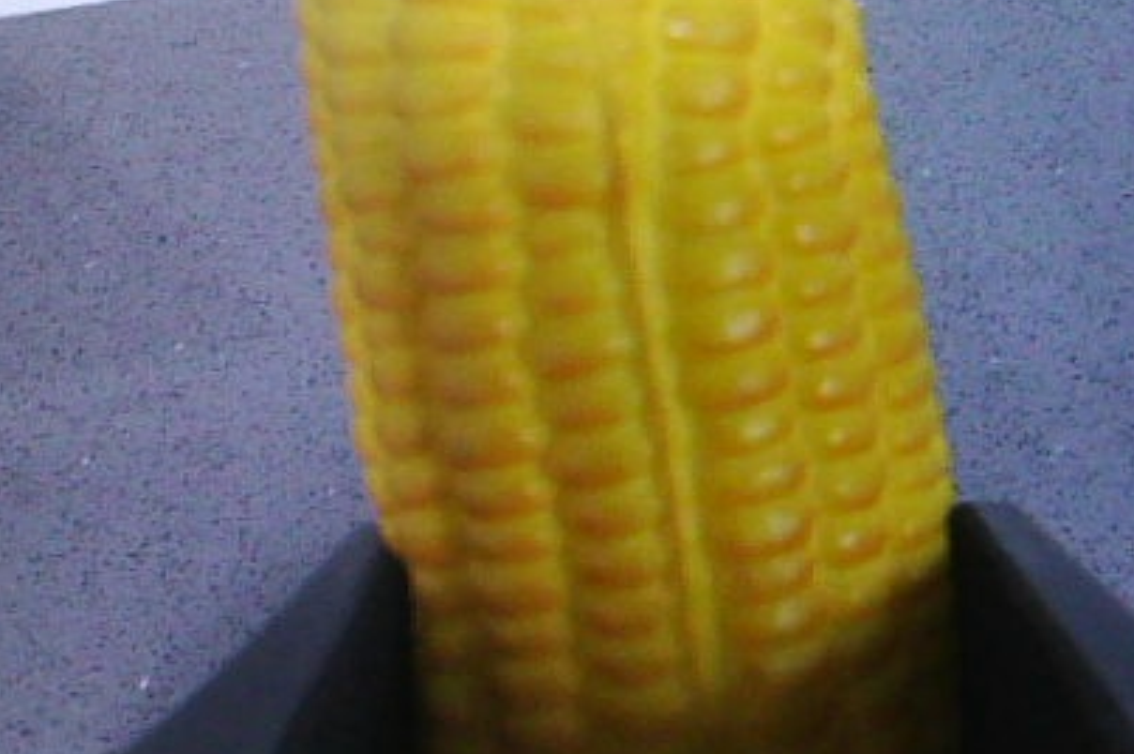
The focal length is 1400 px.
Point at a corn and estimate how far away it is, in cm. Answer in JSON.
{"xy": [631, 299], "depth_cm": 9.1}
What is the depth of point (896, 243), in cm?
10.3
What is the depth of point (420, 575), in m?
0.10
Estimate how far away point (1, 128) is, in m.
0.57
